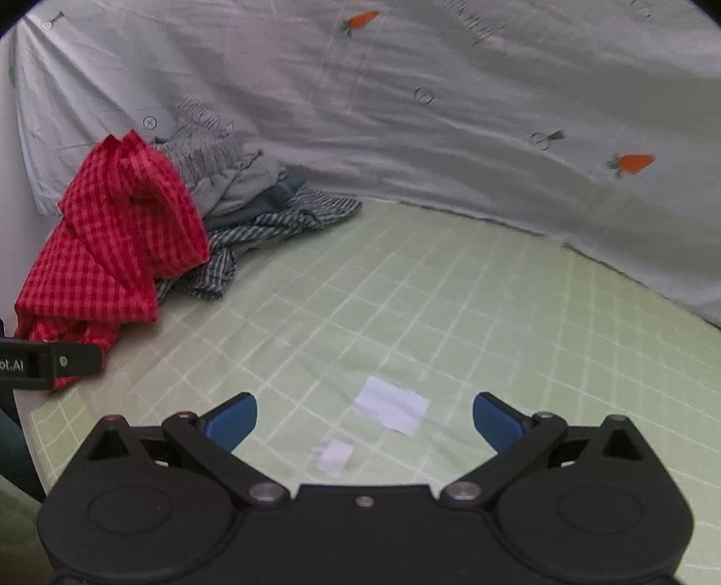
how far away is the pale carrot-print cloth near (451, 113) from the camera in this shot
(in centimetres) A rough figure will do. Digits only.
42
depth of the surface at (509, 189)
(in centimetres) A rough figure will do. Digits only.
45
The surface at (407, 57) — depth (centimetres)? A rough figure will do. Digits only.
39
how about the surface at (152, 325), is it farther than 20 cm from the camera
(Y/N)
Y.
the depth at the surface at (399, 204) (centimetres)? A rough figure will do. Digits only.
53
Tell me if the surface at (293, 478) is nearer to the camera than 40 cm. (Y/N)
Y.
